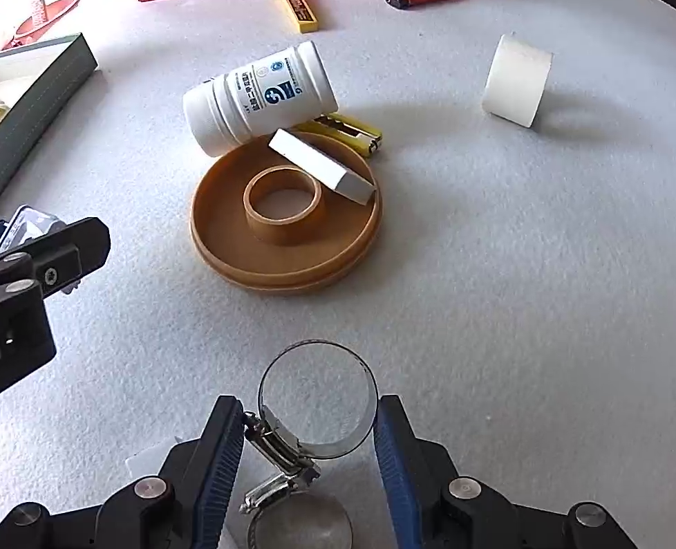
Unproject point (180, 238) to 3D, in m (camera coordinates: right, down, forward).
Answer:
(-0.074, -0.017, 0.191)

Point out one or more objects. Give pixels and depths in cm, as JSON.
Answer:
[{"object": "thin metal hose clamp", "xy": [315, 403], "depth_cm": 12.2}]

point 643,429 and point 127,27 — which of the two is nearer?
point 643,429

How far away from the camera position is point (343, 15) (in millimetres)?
294

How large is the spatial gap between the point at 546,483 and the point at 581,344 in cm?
6.1

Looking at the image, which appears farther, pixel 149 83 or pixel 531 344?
pixel 149 83

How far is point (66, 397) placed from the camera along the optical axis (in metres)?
0.15

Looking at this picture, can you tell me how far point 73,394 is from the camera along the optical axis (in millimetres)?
154

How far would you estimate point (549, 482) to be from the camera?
134 millimetres

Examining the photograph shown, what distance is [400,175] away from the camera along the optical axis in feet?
0.68

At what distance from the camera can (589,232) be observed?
18.8cm

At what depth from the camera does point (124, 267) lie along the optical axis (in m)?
0.18

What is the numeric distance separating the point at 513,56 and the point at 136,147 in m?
0.22

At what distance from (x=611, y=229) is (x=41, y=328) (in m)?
0.24

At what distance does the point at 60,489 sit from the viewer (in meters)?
0.13

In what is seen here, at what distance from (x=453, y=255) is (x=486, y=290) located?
21mm

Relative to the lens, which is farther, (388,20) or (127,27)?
(127,27)

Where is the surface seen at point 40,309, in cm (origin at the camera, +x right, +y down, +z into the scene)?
(-6.4, 0.7, 7.5)
